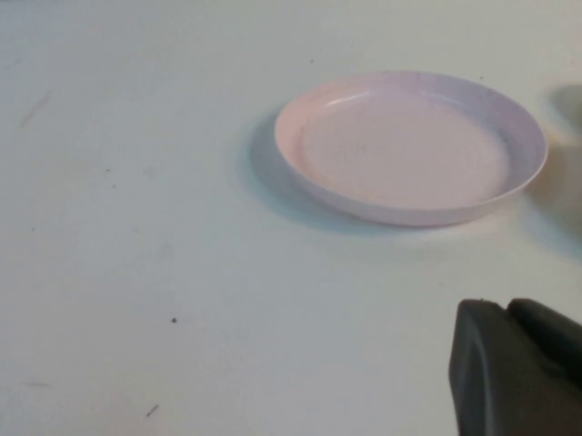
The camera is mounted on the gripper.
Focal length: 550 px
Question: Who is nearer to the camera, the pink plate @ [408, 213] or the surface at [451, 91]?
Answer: the pink plate @ [408, 213]

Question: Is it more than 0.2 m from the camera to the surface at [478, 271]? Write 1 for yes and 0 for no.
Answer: 1

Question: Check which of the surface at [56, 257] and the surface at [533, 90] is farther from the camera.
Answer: the surface at [533, 90]

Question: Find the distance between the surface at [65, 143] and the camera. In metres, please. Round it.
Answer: 0.42 m

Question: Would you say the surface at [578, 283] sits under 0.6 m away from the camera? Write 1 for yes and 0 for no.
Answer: 1

